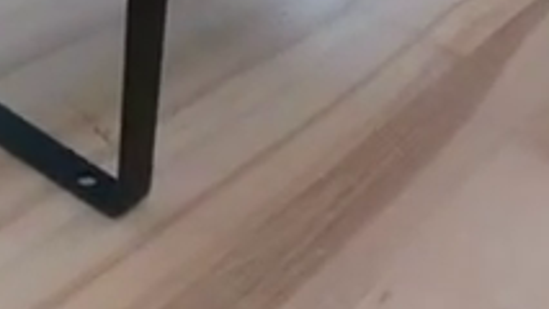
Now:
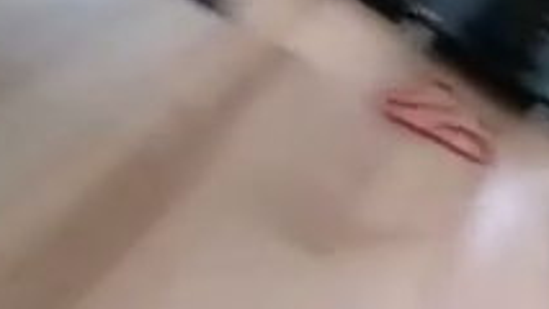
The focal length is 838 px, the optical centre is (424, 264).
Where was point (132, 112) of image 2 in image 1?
[408, 56]
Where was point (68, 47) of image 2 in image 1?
[349, 3]
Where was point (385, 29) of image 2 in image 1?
out of view
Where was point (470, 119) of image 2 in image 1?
out of view
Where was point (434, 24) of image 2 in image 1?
out of view
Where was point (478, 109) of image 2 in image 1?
out of view
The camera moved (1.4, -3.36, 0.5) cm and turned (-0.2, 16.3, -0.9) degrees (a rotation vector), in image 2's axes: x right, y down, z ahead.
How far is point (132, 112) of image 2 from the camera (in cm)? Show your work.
Match in image 1: (408, 56)
Lens distortion: small
With the camera's turn undone = (408, 56) rotated by (0.2, -16.3, 0.9) degrees = (165, 41)
Parallax in y = 41 - 112 = -71 px
Pixels from centre = 41 - 264 = -223 px
Depth = (focal length * move down - pixels from centre * move ahead) / parallax = (838 * (-3.36) - (-223) * 0.5) / (-71) = (-2815.68 - (-111.5)) / (-71) = -2704.18 / (-71) = 38.1 cm
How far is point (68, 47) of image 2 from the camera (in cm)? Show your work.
Match in image 1: (349, 3)
Lens distortion: small
With the camera's turn undone = (349, 3) rotated by (0.2, -16.3, 0.9) degrees = (100, -22)
Parallax in y = -22 - 47 = -69 px
Pixels from centre = -22 - 264 = -286 px
Depth = (focal length * move down - pixels from centre * move ahead) / parallax = (838 * (-3.36) - (-286) * 0.5) / (-69) = (-2815.68 - (-143)) / (-69) = -2672.68 / (-69) = 38.7 cm
